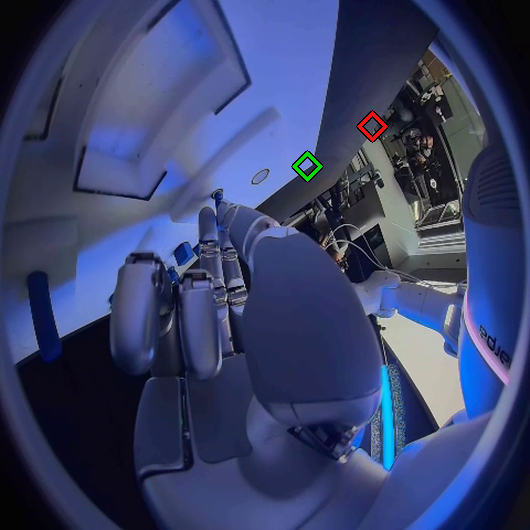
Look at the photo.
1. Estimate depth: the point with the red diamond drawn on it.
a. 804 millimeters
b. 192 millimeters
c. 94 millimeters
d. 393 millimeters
b.
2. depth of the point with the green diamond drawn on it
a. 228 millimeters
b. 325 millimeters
a.
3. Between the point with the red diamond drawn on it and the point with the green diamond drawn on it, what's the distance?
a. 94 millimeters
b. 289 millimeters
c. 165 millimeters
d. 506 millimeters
c.
